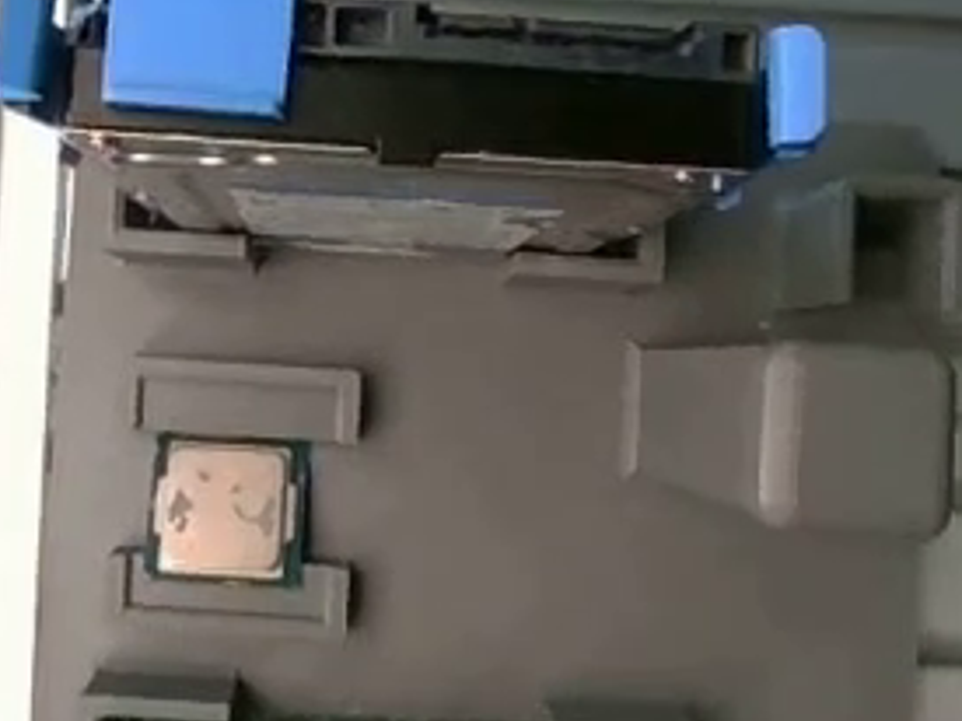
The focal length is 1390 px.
**If two balls were rolled at equal speed straight from the camera, one to the disk and one to the small processor chip at <222, 512>, which object would be hit later, the disk or the small processor chip at <222, 512>?**
the small processor chip

**For someone standing across from the camera and looking straight back at it, is the small processor chip at <222, 512> to the left or right of the disk?**
right

**Setting something down next to the disk but not between the small processor chip at <222, 512> and the disk, which side of the disk should it go, left or right?**
right

**If the disk and the small processor chip at <222, 512> were slid sideways until both sat on one line of sight from the camera, which would be hidden behind the other, the disk or the small processor chip at <222, 512>?**
the small processor chip

